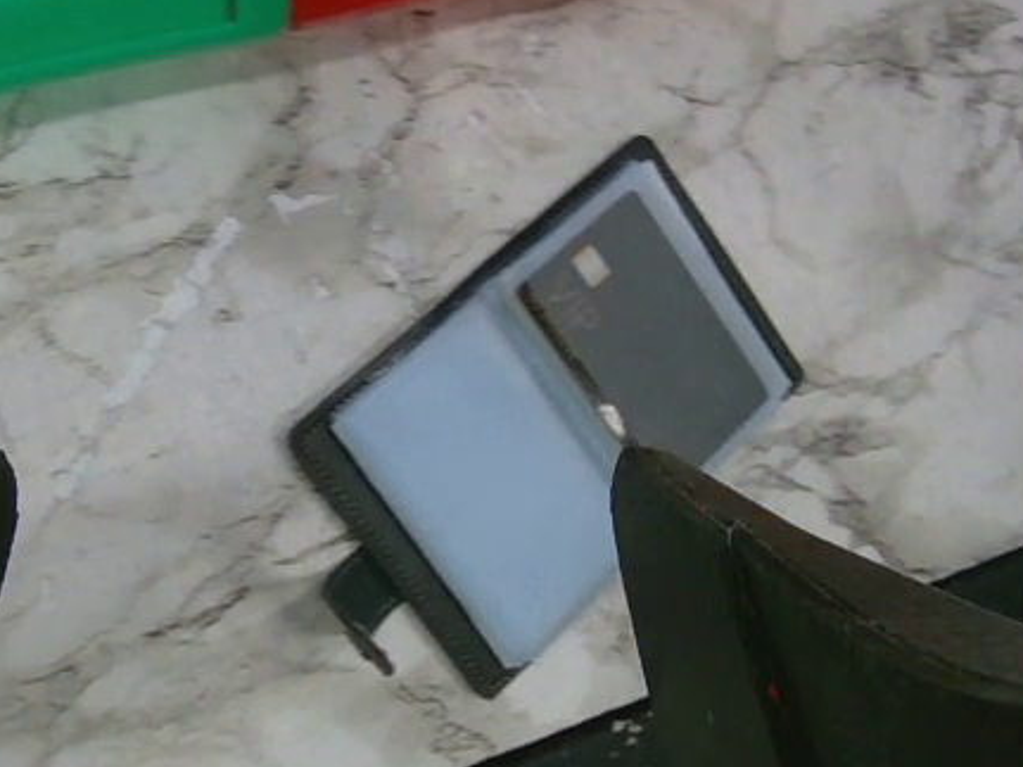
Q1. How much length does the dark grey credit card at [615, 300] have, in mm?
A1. 84 mm.

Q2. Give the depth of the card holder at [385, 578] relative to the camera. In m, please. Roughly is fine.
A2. 0.30 m.

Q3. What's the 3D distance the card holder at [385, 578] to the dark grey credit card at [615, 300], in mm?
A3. 111 mm.

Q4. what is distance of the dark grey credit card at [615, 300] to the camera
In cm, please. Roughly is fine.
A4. 32 cm.

